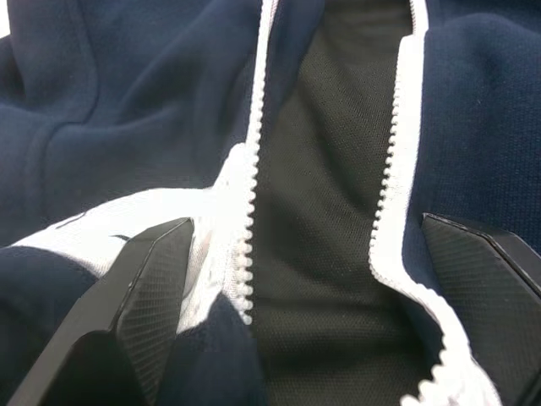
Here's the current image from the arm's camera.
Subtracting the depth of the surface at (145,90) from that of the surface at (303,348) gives -3.3 cm.
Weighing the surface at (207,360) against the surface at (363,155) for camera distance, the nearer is the surface at (207,360).
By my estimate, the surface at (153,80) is 12.4 cm from the camera.
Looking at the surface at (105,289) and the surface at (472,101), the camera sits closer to the surface at (105,289).
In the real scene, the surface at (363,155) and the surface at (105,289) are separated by 8.6 cm, point to point.
